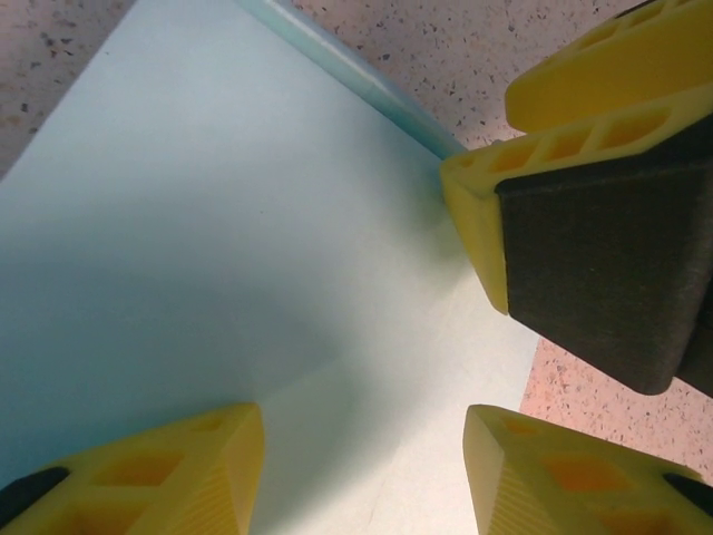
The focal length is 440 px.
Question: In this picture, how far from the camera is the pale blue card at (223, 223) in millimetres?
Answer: 95

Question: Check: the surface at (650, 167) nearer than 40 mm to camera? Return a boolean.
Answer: false

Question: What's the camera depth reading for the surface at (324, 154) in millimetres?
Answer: 109

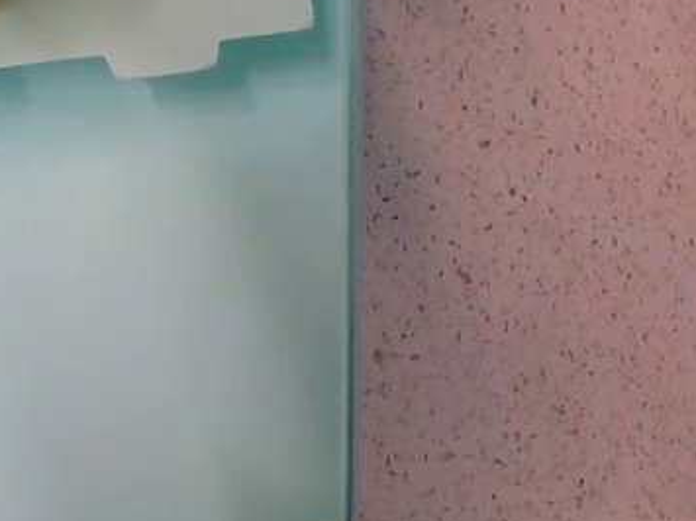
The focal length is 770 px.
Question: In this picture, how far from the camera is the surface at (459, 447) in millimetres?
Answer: 251

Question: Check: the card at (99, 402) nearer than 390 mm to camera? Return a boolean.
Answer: true

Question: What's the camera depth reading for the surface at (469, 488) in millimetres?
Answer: 253

